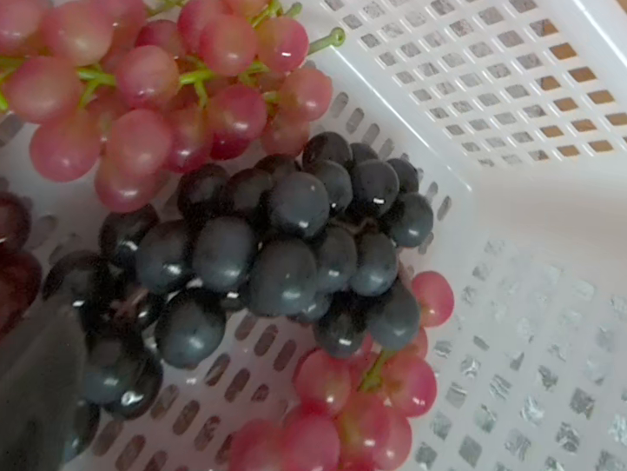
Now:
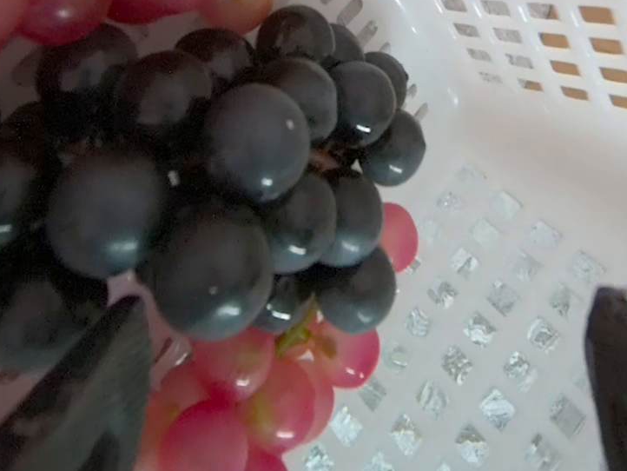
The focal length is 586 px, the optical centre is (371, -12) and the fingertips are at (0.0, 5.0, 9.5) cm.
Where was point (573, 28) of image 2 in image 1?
[513, 108]
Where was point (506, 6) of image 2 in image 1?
[468, 104]
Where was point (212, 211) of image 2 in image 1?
[276, 242]
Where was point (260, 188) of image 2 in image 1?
[300, 227]
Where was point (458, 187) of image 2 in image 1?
[487, 258]
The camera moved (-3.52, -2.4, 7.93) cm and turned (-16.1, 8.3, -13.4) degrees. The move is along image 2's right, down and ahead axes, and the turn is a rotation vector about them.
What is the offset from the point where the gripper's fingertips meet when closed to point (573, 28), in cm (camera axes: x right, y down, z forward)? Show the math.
In image 1: (513, 108)
Lens distortion: small
With the camera's turn undone = (513, 108) rotated by (16.1, -8.3, 13.4) degrees = (412, -39)
Parallax in x = 412 − 573 = -161 px
Pixels from centre = 412 − 371 = 41 px
Depth = (focal length × move right − pixels from centre × move ahead) ÷ parallax = (586 × (-3.52) − 41 × 7.93) ÷ (-161) = (-2062.72 − 325.13) ÷ (-161) = -2387.85 ÷ (-161) = 14.8 cm
Right of the camera = (x − centre x) × depth ÷ focal length = (573 − 371) × 14.8 ÷ 586 = 5.1 cm
Down from the camera = (y − centre y) × depth ÷ focal length = (28 − (-12)) × 14.8 ÷ 586 = 1.0 cm
Offset = (right, down, depth) − fingertips = (5.1, 1.0, 14.8) − (0.0, 5.0, 9.5) = (5.1, -4.0, 5.3) cm
Between the fingers? no
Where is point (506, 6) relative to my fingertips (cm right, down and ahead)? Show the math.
In image 1: (468, 104)
Lens distortion: small
With the camera's turn undone = (468, 104) rotated by (16.1, -8.3, 13.4) degrees = (372, -53)
Parallax in x = 372 − 506 = -134 px
Pixels from centre = 372 − 371 = 1 px
Depth = (focal length × move right − pixels from centre × move ahead) ÷ parallax = (586 × (-3.52) − 1 × 7.93) ÷ (-134) = (-2062.72 − 7.93) ÷ (-134) = -2070.65 ÷ (-134) = 15.5 cm
Right of the camera = (x − centre x) × depth ÷ focal length = (506 − 371) × 15.5 ÷ 586 = 3.6 cm
Down from the camera = (y − centre y) × depth ÷ focal length = (6 − (-12)) × 15.5 ÷ 586 = 0.5 cm
Offset = (right, down, depth) − fingertips = (3.6, 0.5, 15.5) − (0.0, 5.0, 9.5) = (3.6, -4.5, 6.0) cm
Between the fingers? no
